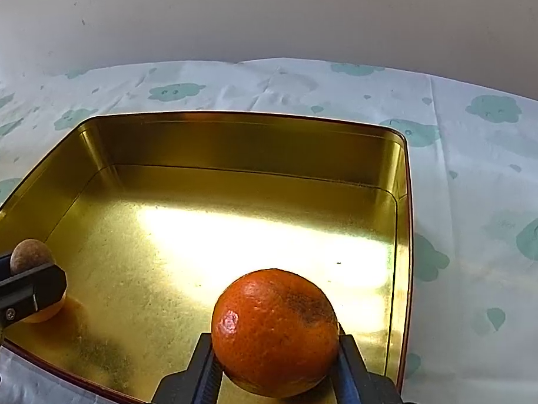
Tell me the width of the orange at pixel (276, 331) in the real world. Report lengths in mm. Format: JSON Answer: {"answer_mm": 38}
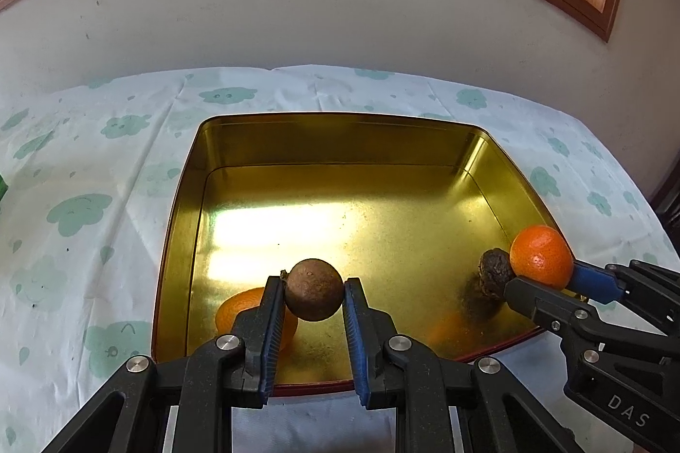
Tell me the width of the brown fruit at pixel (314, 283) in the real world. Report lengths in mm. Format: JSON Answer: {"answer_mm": 21}
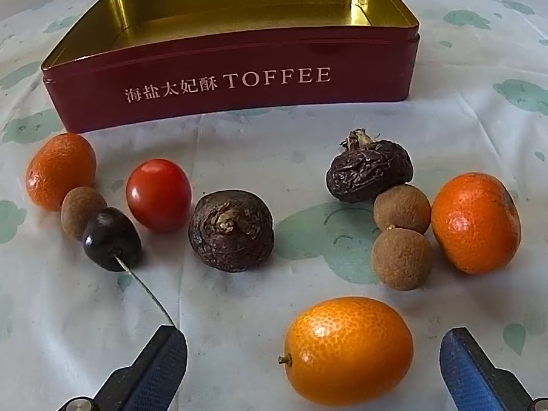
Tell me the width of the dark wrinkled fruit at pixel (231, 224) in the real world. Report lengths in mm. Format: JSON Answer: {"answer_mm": 34}
